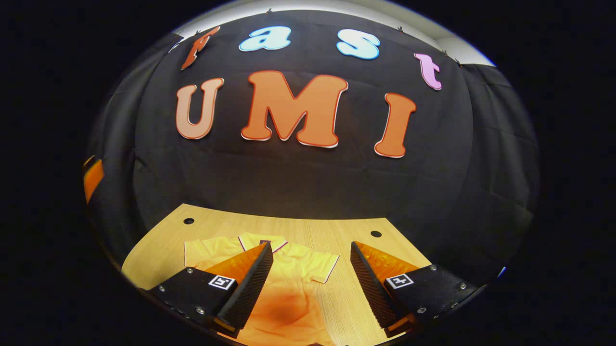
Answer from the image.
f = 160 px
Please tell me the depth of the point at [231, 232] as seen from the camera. About 50.2 cm
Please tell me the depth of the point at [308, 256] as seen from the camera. About 44.1 cm
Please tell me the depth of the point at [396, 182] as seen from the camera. About 62.7 cm
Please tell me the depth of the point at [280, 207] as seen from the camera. About 65.2 cm
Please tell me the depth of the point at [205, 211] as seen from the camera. About 60.5 cm
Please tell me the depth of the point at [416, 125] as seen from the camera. About 51.1 cm
